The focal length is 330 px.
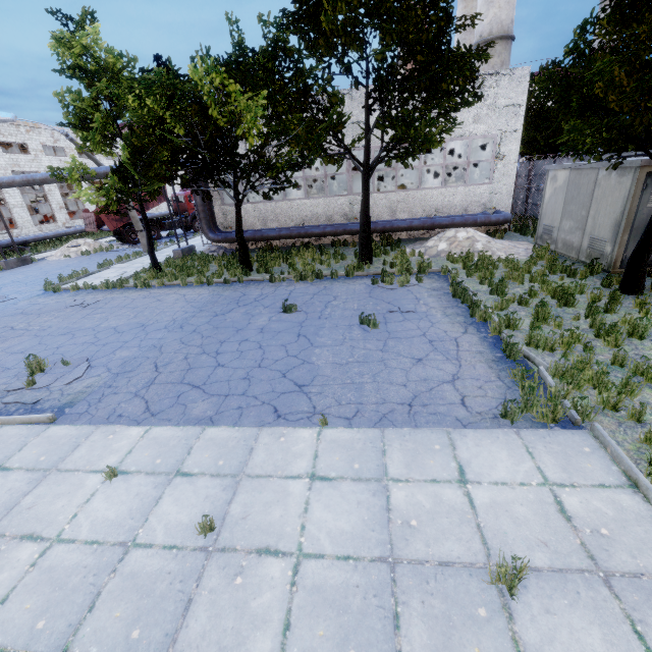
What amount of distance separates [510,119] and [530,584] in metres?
20.8

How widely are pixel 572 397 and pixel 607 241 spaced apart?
9.04 metres

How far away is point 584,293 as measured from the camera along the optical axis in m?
9.63

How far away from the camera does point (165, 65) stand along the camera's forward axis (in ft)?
38.2

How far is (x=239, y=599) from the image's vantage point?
321cm

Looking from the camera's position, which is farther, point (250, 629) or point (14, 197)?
point (14, 197)

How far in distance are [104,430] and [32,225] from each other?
130 ft

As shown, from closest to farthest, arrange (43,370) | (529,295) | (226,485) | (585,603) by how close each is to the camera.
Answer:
(585,603)
(226,485)
(43,370)
(529,295)

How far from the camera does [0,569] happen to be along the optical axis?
12.0ft

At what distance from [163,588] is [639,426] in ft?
21.6

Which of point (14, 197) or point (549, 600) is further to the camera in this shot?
point (14, 197)

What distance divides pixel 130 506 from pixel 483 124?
21.4 meters

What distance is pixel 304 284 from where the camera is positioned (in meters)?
12.8

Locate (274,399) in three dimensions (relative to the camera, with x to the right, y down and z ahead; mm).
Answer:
(-968, 1390, 6137)

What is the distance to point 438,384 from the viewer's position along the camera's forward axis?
616 cm

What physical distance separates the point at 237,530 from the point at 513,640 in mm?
2868

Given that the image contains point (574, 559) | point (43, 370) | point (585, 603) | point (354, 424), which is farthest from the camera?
point (43, 370)

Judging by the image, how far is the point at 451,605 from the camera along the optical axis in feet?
9.93

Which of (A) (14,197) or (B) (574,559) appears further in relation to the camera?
(A) (14,197)

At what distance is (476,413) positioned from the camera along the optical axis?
17.6 feet

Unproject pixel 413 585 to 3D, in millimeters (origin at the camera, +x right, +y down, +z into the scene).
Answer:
(855, 2546, 3201)

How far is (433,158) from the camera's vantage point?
38219 mm

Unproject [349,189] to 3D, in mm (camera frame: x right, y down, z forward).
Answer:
(1421, -8070, 19344)
